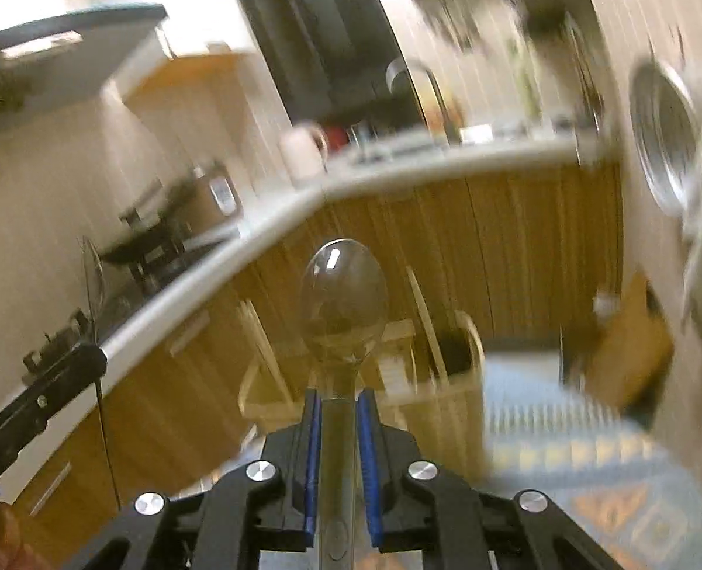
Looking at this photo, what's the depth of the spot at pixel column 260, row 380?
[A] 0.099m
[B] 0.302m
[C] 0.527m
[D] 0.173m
B
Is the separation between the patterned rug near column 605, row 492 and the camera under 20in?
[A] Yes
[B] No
A
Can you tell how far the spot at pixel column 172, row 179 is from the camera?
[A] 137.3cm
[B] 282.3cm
A
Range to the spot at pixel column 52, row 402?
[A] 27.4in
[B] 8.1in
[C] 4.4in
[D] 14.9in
C
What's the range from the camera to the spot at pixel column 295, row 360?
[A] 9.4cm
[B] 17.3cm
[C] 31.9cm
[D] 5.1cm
C
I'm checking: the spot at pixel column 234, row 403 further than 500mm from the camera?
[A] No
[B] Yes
B
